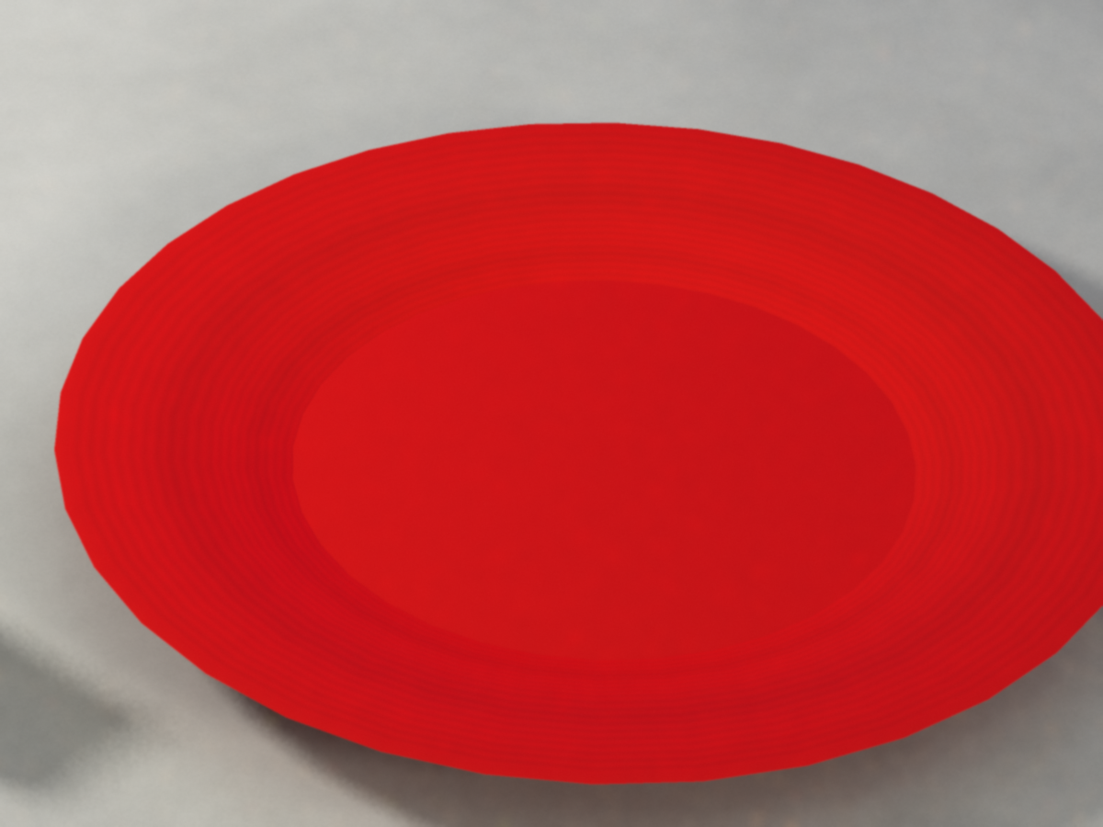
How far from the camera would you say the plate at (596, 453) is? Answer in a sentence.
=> The camera is 740 mm from the plate at (596, 453).
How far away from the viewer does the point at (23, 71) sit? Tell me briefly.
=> Looks like 877 mm.
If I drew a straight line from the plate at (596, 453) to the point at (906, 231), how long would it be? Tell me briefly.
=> Estimated: 108 mm.
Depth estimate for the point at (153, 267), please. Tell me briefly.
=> Around 773 mm.
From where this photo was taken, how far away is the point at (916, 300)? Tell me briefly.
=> About 778 mm from the camera.
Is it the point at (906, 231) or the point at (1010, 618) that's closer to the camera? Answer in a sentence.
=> The nearer one is the point at (1010, 618).
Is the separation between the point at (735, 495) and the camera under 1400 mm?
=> Yes.
